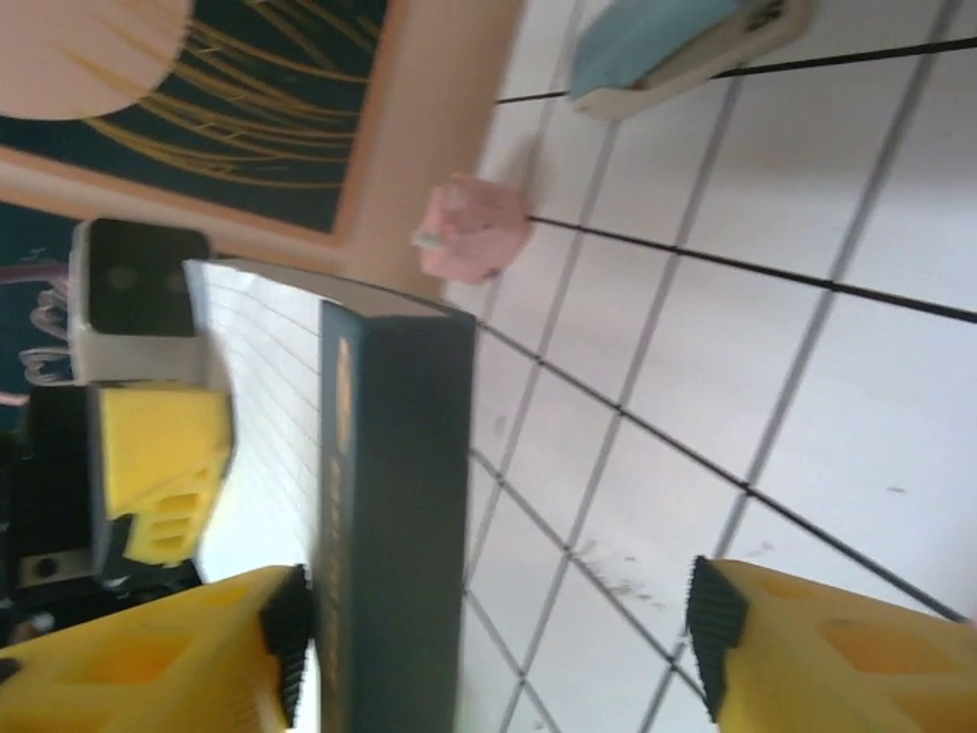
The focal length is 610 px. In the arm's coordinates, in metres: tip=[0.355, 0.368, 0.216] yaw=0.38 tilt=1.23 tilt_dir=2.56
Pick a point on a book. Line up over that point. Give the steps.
Book: pixel (390, 519)
Spot straight below the gripper: (501, 595)
Error right in the image: about 0.018 m (measured in the arm's xy plane; from this camera angle, the point appears left of the landing spot)
Error up in the image: about 0.006 m
Image right, in the arm's axes = (cos(yaw), sin(yaw)) = (cos(0.38), sin(0.38)) = (0.929, 0.371)
Image up, in the arm's axes = (-sin(yaw), cos(yaw)) = (-0.371, 0.929)
Move = error right * image right + error up * image up = 0.018 * (0.929, 0.371) + 0.006 * (-0.371, 0.929) = (0.014, 0.012) m
Goal = tip + move = (0.355, 0.368) + (0.014, 0.012) = (0.369, 0.380) m
Distance to move = sqrt(0.014^2 + 0.012^2) = 0.018 m
Lined up to begin with (within 0.02 m)? 0.018 < 0.02, so yes
